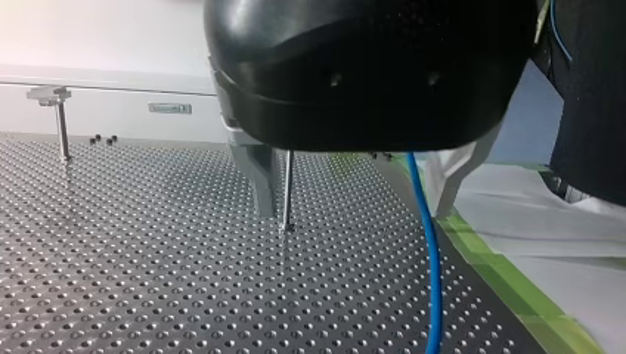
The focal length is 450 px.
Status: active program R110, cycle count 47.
Distance from the small label at pixel (169, 108) to the thin post at pixel (287, 193)?

approx. 912 millimeters

Give me the range from the camera to the spot at (143, 289).

approx. 386 millimeters

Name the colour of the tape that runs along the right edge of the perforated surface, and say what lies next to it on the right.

Green tape, next to white sheeting

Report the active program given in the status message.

The active program is R110.

Need the closer of the small label at pixel (169, 108) and the thin post at pixel (287, 193) to the camera.

the thin post

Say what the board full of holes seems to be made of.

Metal

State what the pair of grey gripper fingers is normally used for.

Grasping and holding objects

What is the direct line distance between the spot at (143, 289) and the spot at (349, 252)?

approx. 208 millimeters

